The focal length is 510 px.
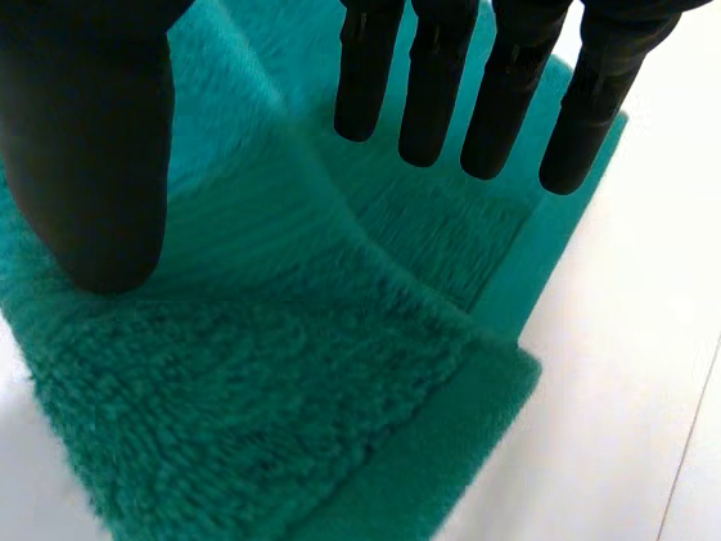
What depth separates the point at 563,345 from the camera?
0.18 metres

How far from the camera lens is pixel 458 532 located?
0.14 m

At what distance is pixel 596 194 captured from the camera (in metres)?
0.22

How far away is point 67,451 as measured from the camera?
108 millimetres

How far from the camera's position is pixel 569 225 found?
0.21 meters

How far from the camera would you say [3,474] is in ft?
0.34

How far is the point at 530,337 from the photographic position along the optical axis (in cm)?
17.5
